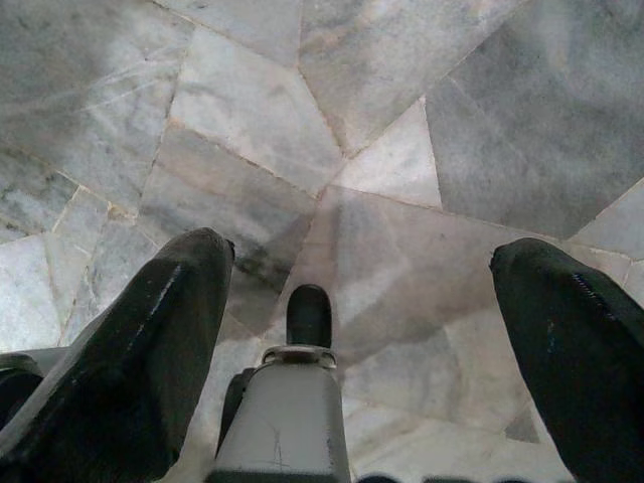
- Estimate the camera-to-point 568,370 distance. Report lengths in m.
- 0.071 m
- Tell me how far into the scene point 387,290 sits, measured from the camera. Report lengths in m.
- 0.639 m
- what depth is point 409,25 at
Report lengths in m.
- 0.624 m
